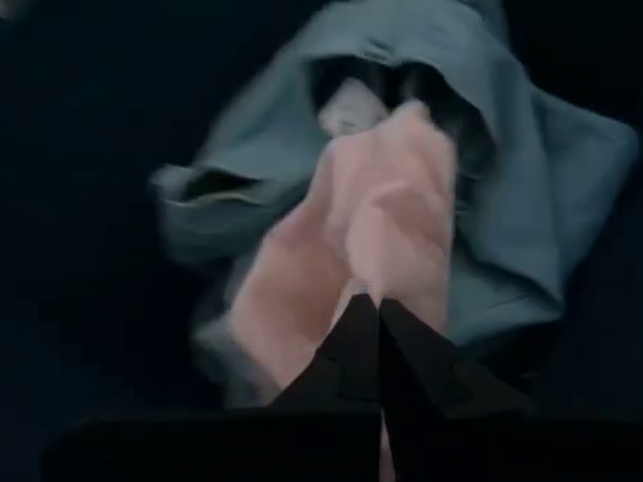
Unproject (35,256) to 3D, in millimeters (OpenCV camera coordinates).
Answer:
(-140, 8, 218)

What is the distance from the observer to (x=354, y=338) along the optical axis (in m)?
0.081

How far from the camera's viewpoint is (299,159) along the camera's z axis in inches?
9.05

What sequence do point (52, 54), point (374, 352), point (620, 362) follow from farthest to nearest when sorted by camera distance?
point (52, 54), point (620, 362), point (374, 352)

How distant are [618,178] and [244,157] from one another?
20.0cm

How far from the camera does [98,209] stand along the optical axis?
0.782 ft

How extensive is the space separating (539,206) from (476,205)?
33mm

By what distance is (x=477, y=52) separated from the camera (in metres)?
0.221

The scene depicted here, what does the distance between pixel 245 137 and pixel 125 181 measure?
72mm

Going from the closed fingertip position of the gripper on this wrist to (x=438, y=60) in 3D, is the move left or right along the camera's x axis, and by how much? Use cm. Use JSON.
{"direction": "right", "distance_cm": 4.2}

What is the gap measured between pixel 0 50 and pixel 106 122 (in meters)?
0.052

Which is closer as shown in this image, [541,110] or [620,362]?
[620,362]

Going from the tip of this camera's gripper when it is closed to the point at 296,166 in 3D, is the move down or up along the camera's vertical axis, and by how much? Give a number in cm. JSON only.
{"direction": "up", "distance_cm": 5.9}

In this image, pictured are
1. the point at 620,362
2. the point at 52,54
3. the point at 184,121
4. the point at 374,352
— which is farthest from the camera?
the point at 184,121

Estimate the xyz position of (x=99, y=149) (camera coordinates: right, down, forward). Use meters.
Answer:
(-0.117, -0.049, 0.235)

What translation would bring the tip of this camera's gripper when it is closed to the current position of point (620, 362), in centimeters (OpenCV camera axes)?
(10.7, 2.9, 6.0)

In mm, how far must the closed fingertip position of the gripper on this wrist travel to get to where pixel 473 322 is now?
137

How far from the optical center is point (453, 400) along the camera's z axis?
59 millimetres

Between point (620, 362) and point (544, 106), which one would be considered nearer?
point (620, 362)

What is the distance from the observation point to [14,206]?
0.686 ft

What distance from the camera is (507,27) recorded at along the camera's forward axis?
0.318 m

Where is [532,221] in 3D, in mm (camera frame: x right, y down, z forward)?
(115, -11, 230)

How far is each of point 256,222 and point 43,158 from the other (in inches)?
4.20

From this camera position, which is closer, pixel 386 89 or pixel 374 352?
pixel 374 352

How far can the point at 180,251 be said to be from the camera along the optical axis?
25.1cm

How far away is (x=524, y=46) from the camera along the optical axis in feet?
1.055

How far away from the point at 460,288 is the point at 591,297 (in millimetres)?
65
